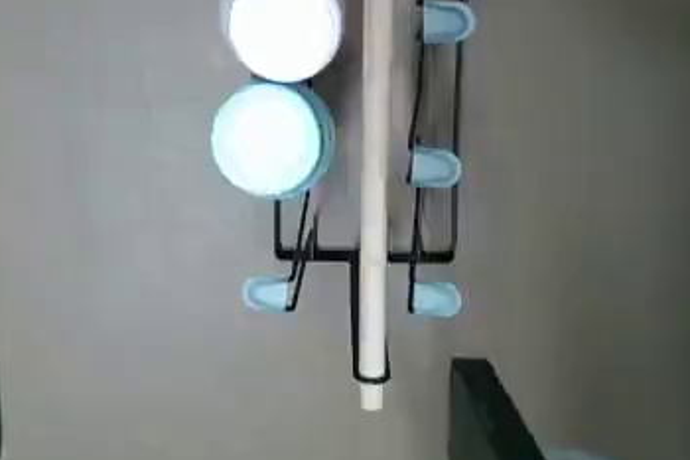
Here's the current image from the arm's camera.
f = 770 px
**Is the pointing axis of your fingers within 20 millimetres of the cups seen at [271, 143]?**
yes

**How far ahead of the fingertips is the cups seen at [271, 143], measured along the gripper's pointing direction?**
240 millimetres

